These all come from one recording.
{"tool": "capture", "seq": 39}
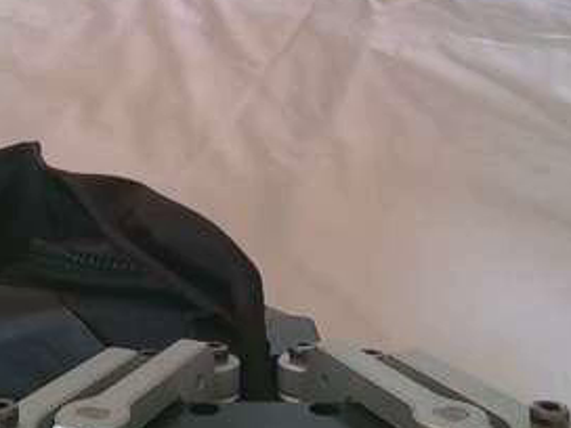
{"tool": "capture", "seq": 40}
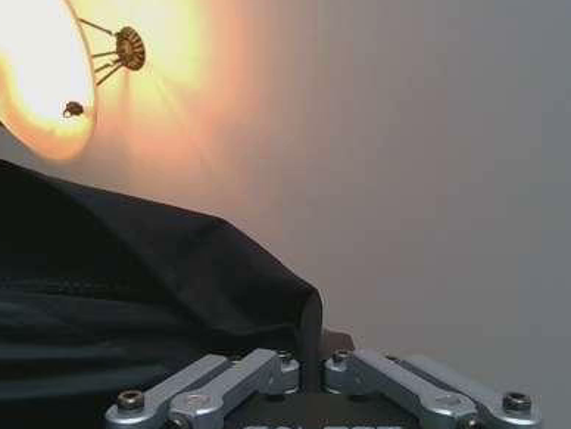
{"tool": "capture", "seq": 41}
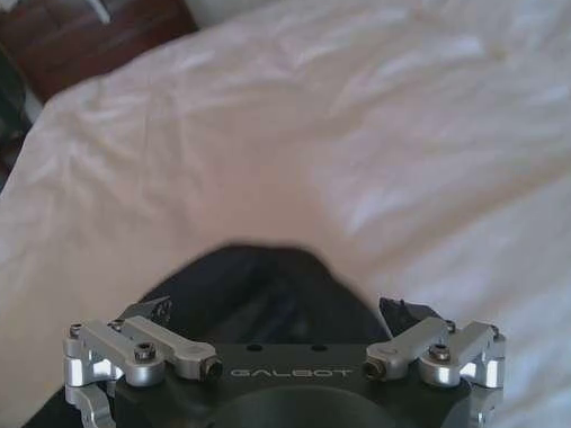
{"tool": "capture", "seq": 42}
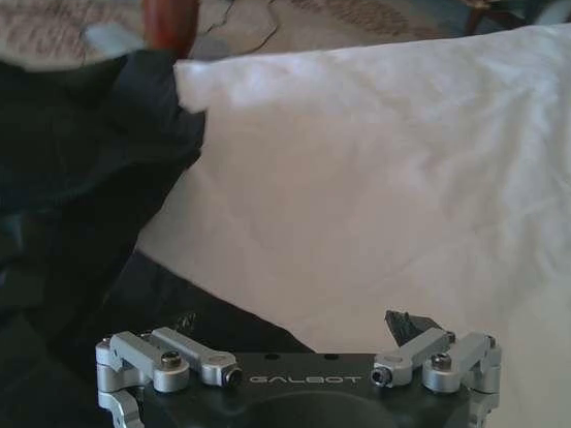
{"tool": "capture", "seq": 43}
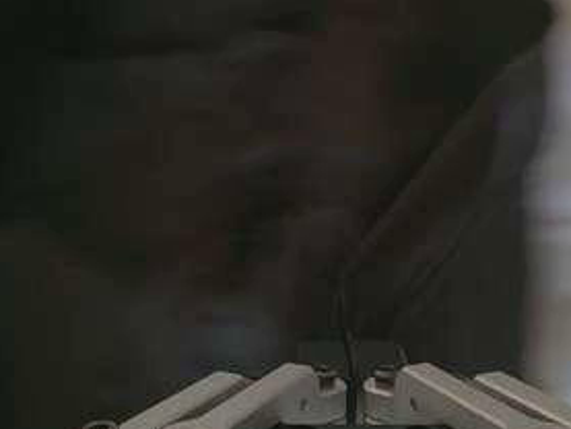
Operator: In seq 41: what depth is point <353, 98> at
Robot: 74.6 centimetres
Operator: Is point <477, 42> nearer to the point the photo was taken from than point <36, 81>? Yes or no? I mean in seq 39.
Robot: no
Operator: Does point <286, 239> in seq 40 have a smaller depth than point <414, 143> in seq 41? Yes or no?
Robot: no
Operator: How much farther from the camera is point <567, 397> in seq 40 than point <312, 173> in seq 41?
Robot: 76.0 centimetres
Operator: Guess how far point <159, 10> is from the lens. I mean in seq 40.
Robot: 176.6 centimetres
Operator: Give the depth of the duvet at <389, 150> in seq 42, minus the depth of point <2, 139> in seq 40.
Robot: -222.3 centimetres
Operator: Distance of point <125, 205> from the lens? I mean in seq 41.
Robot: 74.2 centimetres
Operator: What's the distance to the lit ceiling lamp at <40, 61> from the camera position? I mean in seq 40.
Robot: 156.0 centimetres
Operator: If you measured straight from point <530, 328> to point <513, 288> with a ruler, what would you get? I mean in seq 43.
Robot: 2.4 centimetres
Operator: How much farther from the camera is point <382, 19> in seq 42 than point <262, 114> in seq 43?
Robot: 212.4 centimetres
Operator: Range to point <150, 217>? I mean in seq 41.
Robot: 68.8 centimetres
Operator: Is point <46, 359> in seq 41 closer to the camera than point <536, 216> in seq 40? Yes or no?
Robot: yes
